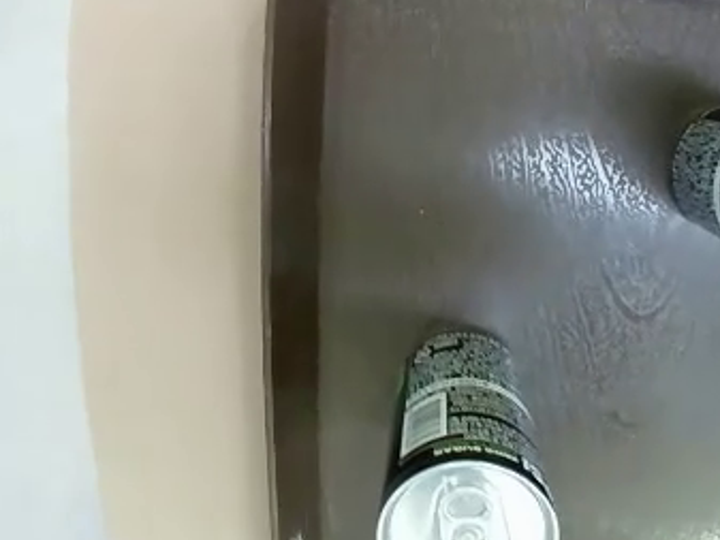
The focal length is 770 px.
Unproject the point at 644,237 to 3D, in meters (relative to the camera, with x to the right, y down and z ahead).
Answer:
(0.114, -0.014, 0.296)

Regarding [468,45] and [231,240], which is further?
[231,240]

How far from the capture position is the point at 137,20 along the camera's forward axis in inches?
11.48

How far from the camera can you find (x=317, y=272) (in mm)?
312

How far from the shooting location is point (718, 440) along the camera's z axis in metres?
0.318

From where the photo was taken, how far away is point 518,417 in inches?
9.54

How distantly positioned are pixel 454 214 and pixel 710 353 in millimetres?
128

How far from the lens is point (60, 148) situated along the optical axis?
12.16 inches

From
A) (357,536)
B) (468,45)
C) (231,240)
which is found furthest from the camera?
(357,536)

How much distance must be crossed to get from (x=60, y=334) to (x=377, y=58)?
183 millimetres

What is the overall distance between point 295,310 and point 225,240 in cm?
4.2

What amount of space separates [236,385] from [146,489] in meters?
0.075

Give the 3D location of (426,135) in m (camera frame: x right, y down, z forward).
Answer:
(0.025, -0.052, 0.293)

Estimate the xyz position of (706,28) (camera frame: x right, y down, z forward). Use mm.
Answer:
(132, -98, 272)

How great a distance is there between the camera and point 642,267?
30.0 cm

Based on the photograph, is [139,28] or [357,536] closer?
[139,28]

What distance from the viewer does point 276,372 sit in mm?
302

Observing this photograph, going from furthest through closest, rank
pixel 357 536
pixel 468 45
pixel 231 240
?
pixel 357 536 → pixel 231 240 → pixel 468 45

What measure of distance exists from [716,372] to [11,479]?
344mm

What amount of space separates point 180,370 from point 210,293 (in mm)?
39

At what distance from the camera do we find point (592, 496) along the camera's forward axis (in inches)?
13.03

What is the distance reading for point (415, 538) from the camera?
209mm
